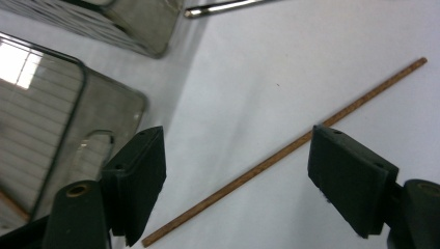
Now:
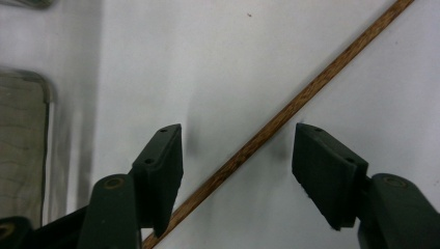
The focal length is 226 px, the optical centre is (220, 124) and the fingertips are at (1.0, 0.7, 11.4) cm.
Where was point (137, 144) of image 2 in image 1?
[191, 149]
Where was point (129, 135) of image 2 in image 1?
[187, 141]
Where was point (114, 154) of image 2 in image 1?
[175, 152]
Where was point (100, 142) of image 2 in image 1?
[167, 143]
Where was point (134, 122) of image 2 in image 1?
[193, 134]
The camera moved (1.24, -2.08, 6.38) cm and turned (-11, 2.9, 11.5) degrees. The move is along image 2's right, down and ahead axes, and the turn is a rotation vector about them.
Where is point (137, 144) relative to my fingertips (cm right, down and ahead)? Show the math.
Same point in image 1: (191, 149)
Lens distortion: small
Without the rotation = (191, 149) rotated by (11, -2.9, -11.5) degrees = (181, 112)
Parallax in x = 181 − 137 = 44 px
Pixels from centre = 181 − 220 = -39 px
Depth = (focal length × move right − pixels from centre × move ahead) / parallax = (226 × 1.24 − (-39) × 6.38) / 44 = (280.24 − (-248.82)) / 44 = 529.06 / 44 = 12.0 cm
Right of the camera = (x − centre x) × depth / focal length = (137 − 220) × 12.0 / 226 = -4.4 cm
Down from the camera = (y − centre y) × depth / focal length = (144 − 124) × 12.0 / 226 = 1.1 cm
Offset = (right, down, depth) − fingertips = (-4.4, 1.1, 12.0) − (1.0, 0.7, 11.4) = (-5.4, 0.4, 0.6) cm
Between the fingers? no
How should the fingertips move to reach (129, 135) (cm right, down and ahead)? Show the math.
Same point in image 1: (187, 141)
Lens distortion: small
Without the rotation = (187, 141) rotated by (11, -2.9, -11.5) degrees = (175, 105)
Parallax in x = 175 − 129 = 46 px
Pixels from centre = 175 − 220 = -45 px
Depth = (focal length × move right − pixels from centre × move ahead) / parallax = (226 × 1.24 − (-45) × 6.38) / 46 = (280.24 − (-287.1)) / 46 = 567.34 / 46 = 12.3 cm
Right of the camera = (x − centre x) × depth / focal length = (129 − 220) × 12.3 / 226 = -5.0 cm
Down from the camera = (y − centre y) × depth / focal length = (135 − 124) × 12.3 / 226 = 0.6 cm
Offset = (right, down, depth) − fingertips = (-5.0, 0.6, 12.3) − (1.0, 0.7, 11.4) = (-6.0, -0.1, 0.9) cm
Between the fingers? no
